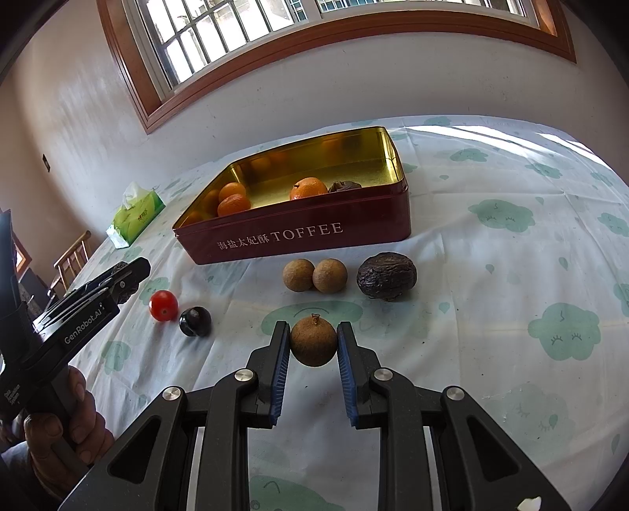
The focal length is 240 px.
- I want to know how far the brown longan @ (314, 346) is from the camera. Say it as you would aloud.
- eleven centimetres
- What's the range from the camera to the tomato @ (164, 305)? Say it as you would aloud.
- nineteen centimetres
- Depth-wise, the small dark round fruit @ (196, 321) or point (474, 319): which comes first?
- point (474, 319)
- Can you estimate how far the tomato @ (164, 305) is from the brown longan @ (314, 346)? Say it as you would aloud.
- sixteen centimetres
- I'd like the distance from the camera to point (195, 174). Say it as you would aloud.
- fifty-nine centimetres
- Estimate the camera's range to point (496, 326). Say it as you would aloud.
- eleven centimetres
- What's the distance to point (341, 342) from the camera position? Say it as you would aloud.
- ten centimetres
